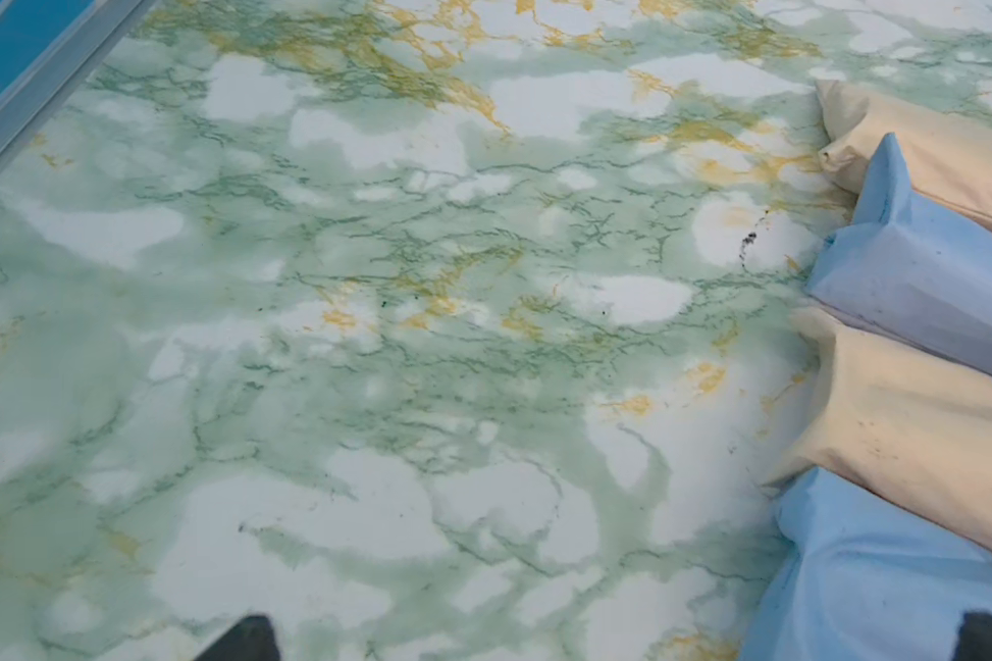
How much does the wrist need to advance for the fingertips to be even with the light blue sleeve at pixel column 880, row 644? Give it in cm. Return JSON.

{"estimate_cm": 6.6}

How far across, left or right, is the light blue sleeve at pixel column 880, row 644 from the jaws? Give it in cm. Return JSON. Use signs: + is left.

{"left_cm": -8.0}

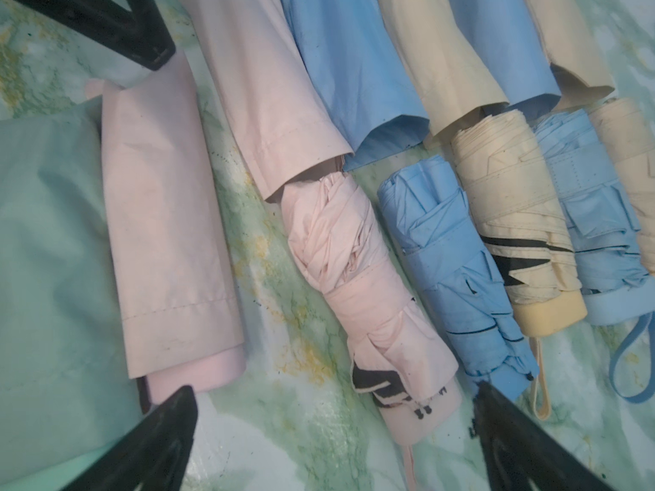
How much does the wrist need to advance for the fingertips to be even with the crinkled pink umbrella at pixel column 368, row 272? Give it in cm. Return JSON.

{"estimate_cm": 8.0}

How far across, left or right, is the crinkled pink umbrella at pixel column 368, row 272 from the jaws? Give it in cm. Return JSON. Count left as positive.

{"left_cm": -2.4}

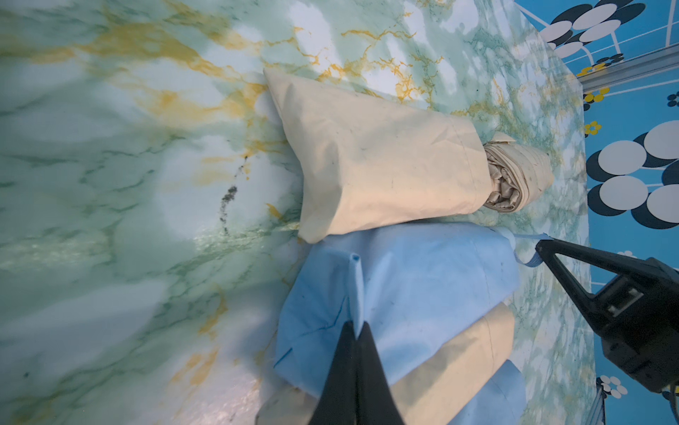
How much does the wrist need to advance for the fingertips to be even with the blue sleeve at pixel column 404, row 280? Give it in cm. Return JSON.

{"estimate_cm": 2.3}

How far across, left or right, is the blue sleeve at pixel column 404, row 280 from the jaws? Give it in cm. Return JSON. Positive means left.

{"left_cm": -2.6}

